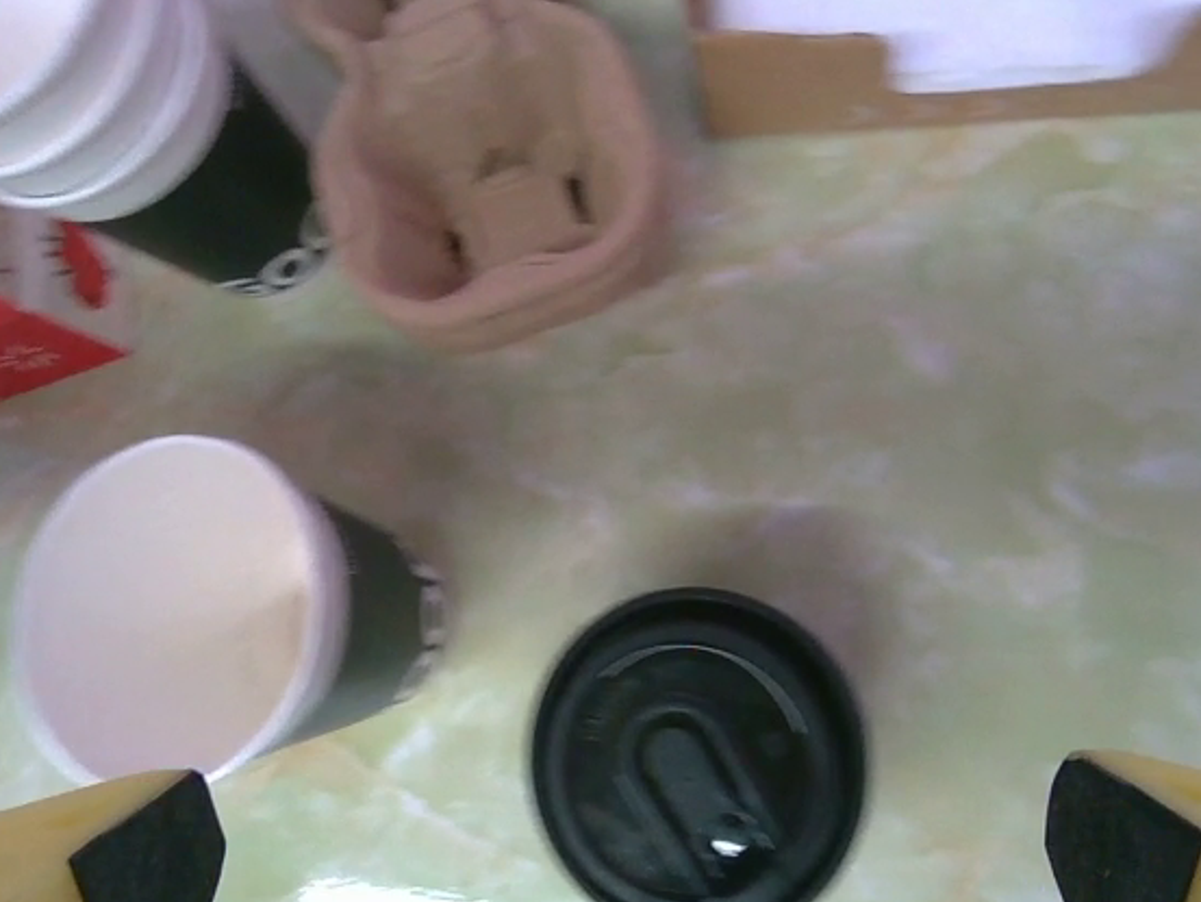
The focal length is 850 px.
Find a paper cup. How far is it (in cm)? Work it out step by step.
Pixel: (211, 620)
Endpoints: (146, 441), (273, 748)
Span in the image = √((273 − 146)² + (748 − 441)²) = 332 px
Actual span ≈ 8.4 cm
Depth = focal length × actual span ÷ span in the image = 850 × 8.4 ÷ 332 = 21.5 cm
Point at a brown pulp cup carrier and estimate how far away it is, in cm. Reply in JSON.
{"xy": [491, 174], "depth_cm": 31.0}
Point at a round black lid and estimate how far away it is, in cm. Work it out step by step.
Pixel: (700, 750)
Endpoints: (533, 767), (863, 767)
Span in the image = 863 − 533 = 330 px
Actual span ≈ 8.3 cm
Depth = focal length × actual span ÷ span in the image = 850 × 8.3 ÷ 330 = 21.4 cm
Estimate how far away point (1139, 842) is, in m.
0.078
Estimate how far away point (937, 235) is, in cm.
29.1
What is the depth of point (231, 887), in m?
0.301
